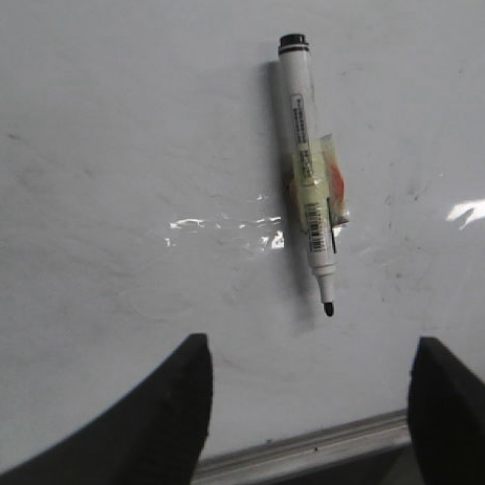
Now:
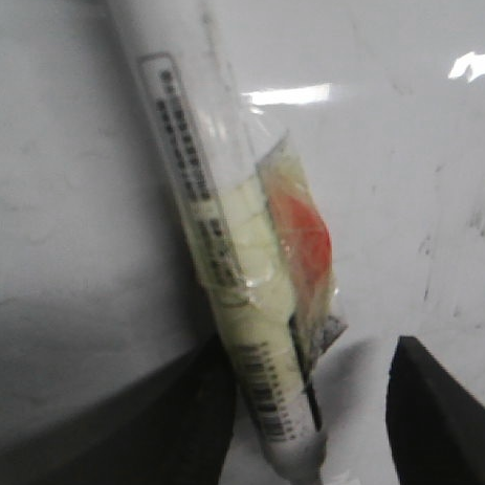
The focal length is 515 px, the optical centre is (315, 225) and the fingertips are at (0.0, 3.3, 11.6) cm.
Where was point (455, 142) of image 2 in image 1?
[398, 153]
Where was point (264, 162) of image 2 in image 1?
[323, 138]
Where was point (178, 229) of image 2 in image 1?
[282, 170]
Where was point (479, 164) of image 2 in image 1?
[410, 164]
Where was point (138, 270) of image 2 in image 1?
[266, 189]
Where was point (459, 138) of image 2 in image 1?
[400, 151]
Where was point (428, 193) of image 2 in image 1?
[387, 175]
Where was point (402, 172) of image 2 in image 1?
[375, 163]
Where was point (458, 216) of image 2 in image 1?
[402, 188]
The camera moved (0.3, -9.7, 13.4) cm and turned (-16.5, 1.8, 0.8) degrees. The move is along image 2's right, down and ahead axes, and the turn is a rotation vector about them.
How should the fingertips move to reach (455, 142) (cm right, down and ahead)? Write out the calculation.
In image 1: (398, 153)
Lens distortion: small
Without the rotation = (398, 153) rotated by (16.5, -1.8, -0.8) degrees = (386, -10)
Shift in y = -10 - 142 = -152 px
Pixels from centre = -10 - 225 = -235 px
Depth = (focal length × move down - pixels from centre × move ahead) / shift = (515 × (-9.7) - (-235) × 13.4) / (-152) = (-4995.5 - (-3149)) / (-152) = -1846.5 / (-152) = 12.1 cm
Right of the camera = (x - centre x) × depth / focal length = (455 - 315) × 12.1 / 515 = 3.3 cm
Down from the camera = (y - centre y) × depth / focal length = (142 - 225) × 12.1 / 515 = -2.0 cm
From the fingertips = (right, down, depth) - fingertips = (3.3, -2.0, 12.1) - (0.0, 3.3, 11.6) = (3.3, -5.3, 0.5) cm
Between the fingers? no
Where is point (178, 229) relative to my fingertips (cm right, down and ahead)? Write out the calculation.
In image 1: (282, 170)
Lens distortion: small
Without the rotation = (282, 170) rotated by (16.5, -1.8, -0.8) degrees = (261, 11)
Shift in y = 11 - 229 = -218 px
Pixels from centre = 11 - 225 = -214 px
Depth = (focal length × move down - pixels from centre × move ahead) / shift = (515 × (-9.7) - (-214) × 13.4) / (-218) = (-4995.5 - (-2867.6)) / (-218) = -2127.9 / (-218) = 9.8 cm
Right of the camera = (x - centre x) × depth / focal length = (178 - 315) × 9.8 / 515 = -2.6 cm
Down from the camera = (y - centre y) × depth / focal length = (229 - 225) × 9.8 / 515 = 0.1 cm
From the fingertips = (right, down, depth) - fingertips = (-2.6, 0.1, 9.8) - (0.0, 3.3, 11.6) = (-2.6, -3.2, -1.8) cm
Between the fingers? no
